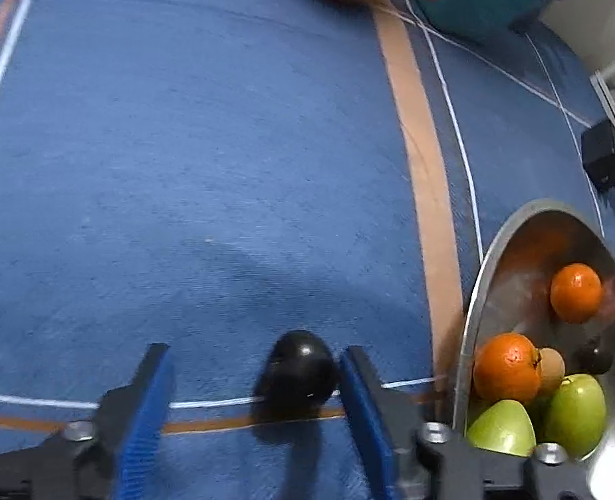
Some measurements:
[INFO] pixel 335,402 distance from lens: 14.5 cm.
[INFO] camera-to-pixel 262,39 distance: 18.1 cm.
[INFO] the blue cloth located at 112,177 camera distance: 13.1 cm.
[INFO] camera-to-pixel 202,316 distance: 13.2 cm.
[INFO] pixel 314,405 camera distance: 13.1 cm.
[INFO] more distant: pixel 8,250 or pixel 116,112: Pixel 116,112.
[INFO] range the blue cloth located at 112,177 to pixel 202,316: 5.9 cm.
